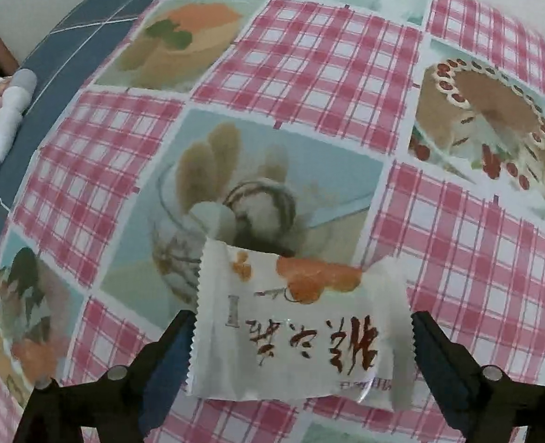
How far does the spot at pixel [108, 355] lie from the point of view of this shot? 120 mm
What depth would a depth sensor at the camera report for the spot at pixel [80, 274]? 136 mm
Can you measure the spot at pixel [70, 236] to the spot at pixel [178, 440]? 130 mm
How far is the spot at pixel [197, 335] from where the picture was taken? 94 mm
